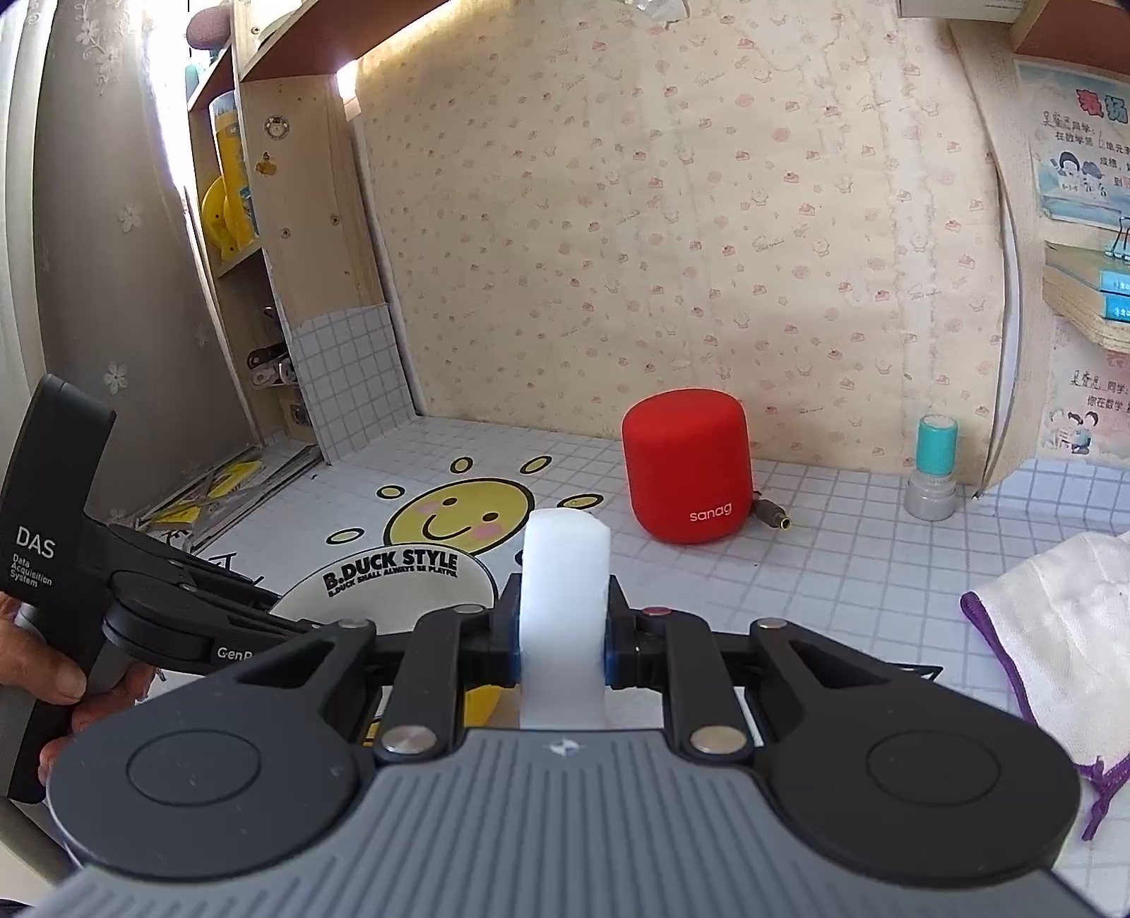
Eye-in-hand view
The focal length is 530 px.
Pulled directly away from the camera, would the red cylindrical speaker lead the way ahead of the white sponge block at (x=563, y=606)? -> yes
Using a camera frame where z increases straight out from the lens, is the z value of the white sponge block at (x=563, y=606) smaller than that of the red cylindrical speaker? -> yes
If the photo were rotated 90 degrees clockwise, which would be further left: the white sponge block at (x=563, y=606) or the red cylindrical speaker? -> the white sponge block
